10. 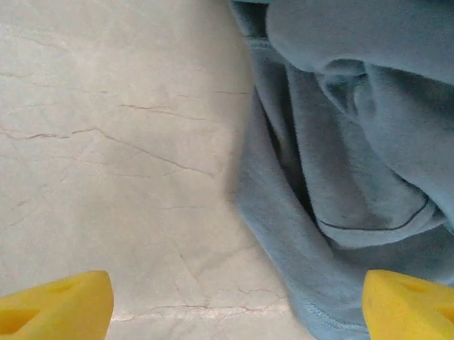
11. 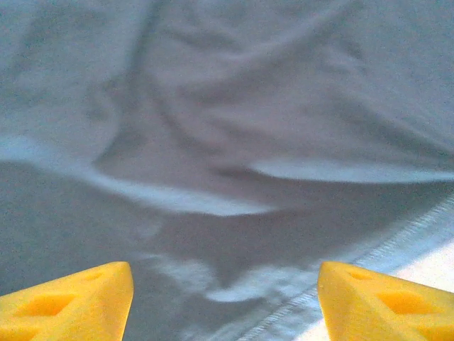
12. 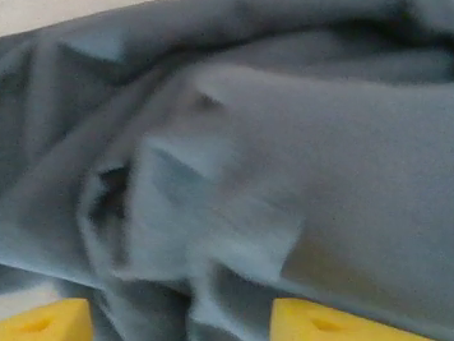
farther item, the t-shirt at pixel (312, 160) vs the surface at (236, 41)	surface at (236, 41)
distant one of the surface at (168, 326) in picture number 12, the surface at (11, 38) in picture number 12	surface at (11, 38) in picture number 12
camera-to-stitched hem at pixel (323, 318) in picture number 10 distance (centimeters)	16.5
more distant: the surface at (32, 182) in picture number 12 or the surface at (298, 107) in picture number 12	surface at (32, 182) in picture number 12
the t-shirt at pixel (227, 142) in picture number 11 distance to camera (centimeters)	18.7
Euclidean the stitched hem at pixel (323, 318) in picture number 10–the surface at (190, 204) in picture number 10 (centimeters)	8.9
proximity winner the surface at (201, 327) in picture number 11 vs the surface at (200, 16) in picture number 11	surface at (201, 327) in picture number 11
